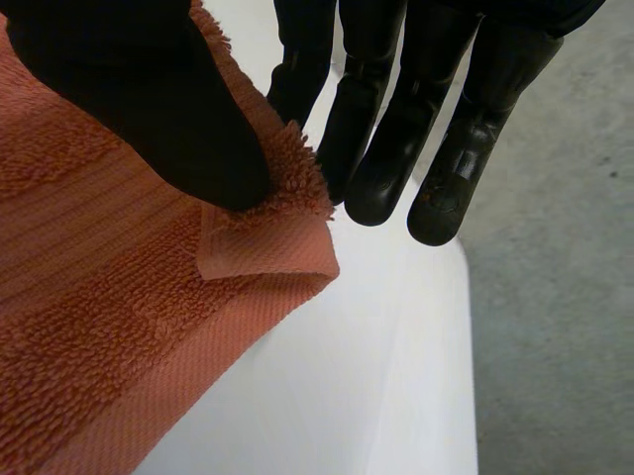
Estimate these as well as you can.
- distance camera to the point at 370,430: 8.9in.
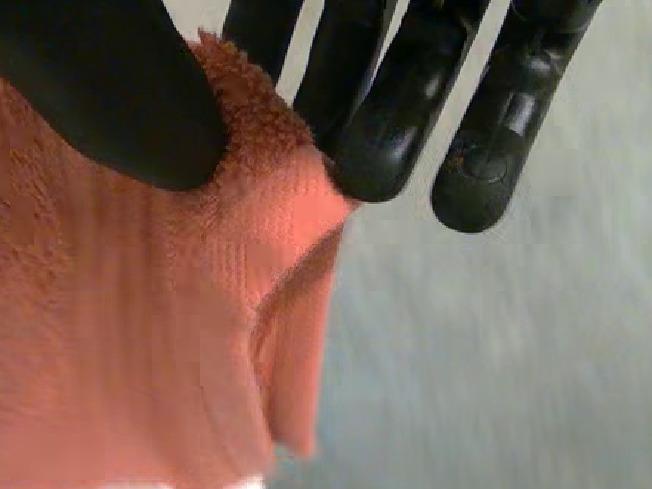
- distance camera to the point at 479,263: 24.9in.
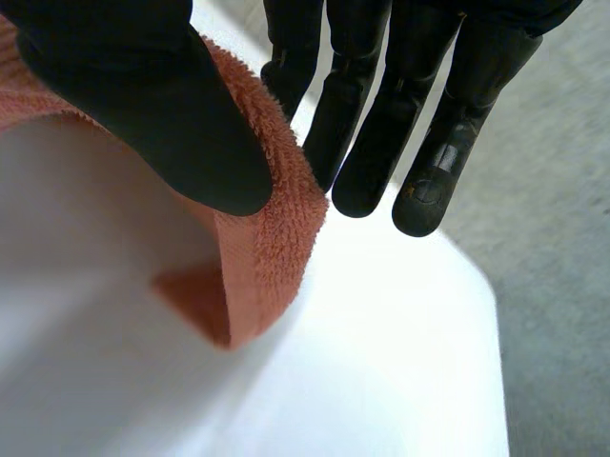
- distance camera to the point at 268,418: 9.5in.
